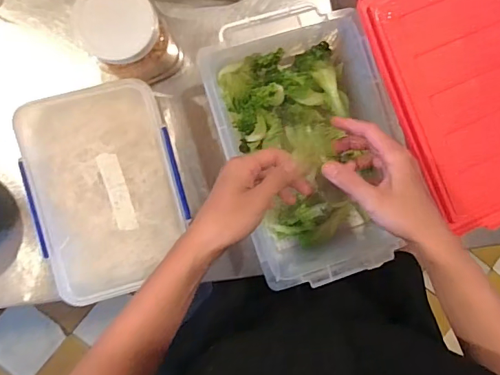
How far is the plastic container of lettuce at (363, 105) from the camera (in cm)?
58.2
